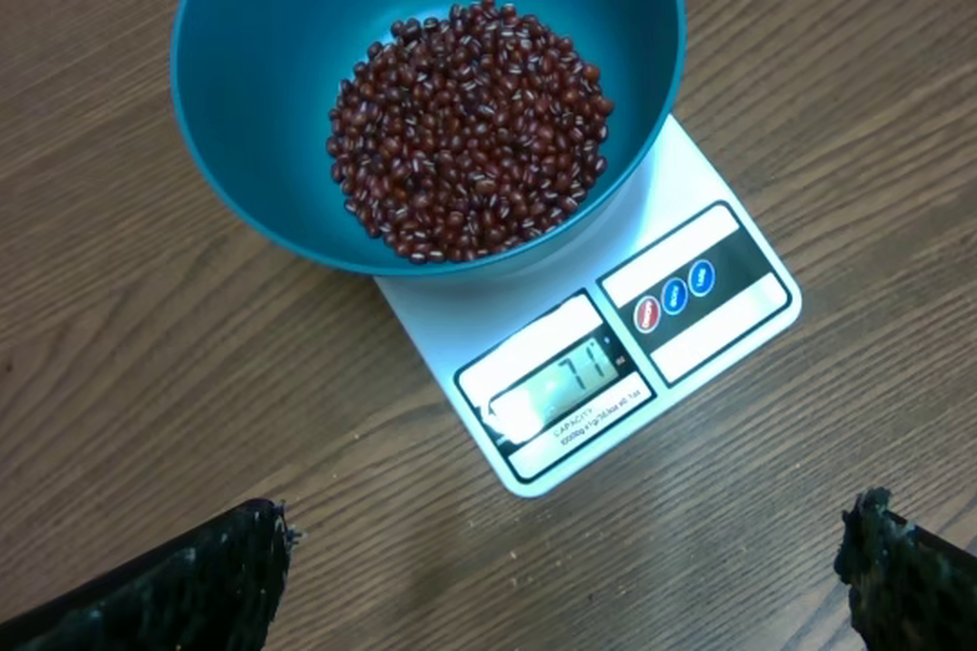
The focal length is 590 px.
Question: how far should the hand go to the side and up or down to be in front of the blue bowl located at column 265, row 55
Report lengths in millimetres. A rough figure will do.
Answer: 117 millimeters to the left and 68 millimeters up

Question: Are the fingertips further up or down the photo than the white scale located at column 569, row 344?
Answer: down

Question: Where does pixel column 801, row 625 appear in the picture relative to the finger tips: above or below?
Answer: below

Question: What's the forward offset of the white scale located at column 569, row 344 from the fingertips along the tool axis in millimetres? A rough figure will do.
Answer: 150 millimeters

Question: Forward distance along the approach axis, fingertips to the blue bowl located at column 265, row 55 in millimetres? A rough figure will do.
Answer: 172 millimeters

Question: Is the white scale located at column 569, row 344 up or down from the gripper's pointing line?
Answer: down

